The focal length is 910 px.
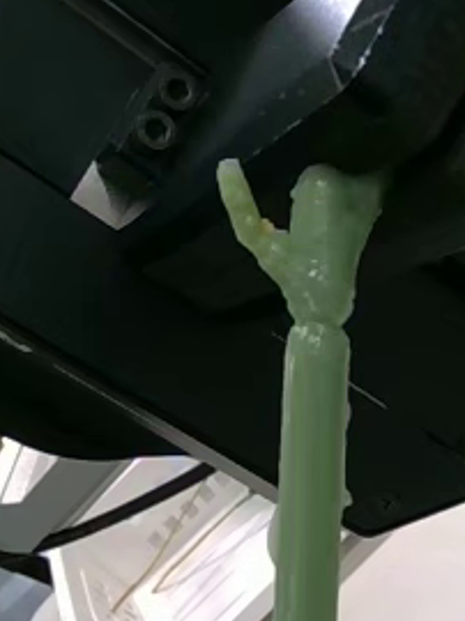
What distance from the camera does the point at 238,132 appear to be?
93 mm

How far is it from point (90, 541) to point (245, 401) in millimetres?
876

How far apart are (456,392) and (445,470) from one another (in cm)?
1.2

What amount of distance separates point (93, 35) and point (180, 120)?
1.7cm

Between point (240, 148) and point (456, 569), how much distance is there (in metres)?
0.638

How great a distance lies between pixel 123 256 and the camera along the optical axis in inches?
4.78

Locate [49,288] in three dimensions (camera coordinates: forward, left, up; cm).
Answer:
(11.8, 2.3, 0.3)

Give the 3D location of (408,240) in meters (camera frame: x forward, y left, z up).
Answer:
(0.086, -0.017, 0.007)

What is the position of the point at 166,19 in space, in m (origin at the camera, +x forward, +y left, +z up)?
(0.127, 0.009, 0.040)

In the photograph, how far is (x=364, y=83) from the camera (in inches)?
2.79

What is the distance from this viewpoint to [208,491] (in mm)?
988

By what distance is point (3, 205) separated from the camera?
0.384 ft

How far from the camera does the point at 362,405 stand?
0.134 m

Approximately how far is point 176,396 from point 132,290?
0.015 meters

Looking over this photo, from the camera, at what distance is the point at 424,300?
13.8 centimetres

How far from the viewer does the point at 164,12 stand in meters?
0.127

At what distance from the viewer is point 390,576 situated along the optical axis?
71.7 cm
